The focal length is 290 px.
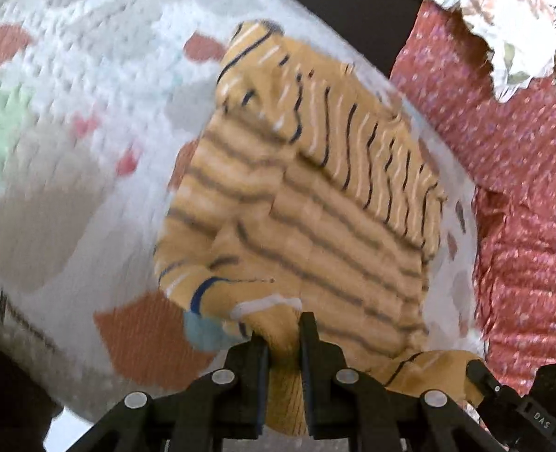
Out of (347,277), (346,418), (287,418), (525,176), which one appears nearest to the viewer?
(346,418)

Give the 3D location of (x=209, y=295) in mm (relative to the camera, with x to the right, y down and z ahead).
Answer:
(-31, 30, 123)

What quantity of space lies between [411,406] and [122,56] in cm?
33.8

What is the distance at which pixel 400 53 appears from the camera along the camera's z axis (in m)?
0.501

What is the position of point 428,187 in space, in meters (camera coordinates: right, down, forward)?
(0.248, -0.067, 0.425)

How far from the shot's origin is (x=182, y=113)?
0.246 meters

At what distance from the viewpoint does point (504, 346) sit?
0.474m

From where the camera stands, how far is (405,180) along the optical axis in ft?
1.323

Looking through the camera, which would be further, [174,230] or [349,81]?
[349,81]

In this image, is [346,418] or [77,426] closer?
[346,418]

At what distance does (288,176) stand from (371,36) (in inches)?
17.94

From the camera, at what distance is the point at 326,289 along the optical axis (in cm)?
27.5

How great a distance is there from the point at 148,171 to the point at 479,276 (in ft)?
2.369

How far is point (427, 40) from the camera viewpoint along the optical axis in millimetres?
449

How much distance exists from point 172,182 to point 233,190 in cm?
5.4

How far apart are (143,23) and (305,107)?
0.222 m

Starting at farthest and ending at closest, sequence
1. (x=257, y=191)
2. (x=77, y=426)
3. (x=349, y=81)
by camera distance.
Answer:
(x=349, y=81) > (x=257, y=191) > (x=77, y=426)

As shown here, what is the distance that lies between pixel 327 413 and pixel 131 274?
0.168 meters

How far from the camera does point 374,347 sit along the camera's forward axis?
0.284 metres

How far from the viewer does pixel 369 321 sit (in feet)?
0.963

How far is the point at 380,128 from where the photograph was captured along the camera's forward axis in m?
0.368

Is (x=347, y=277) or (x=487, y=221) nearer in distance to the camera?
(x=347, y=277)

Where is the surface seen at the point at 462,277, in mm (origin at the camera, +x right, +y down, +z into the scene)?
(401, 106, 524)
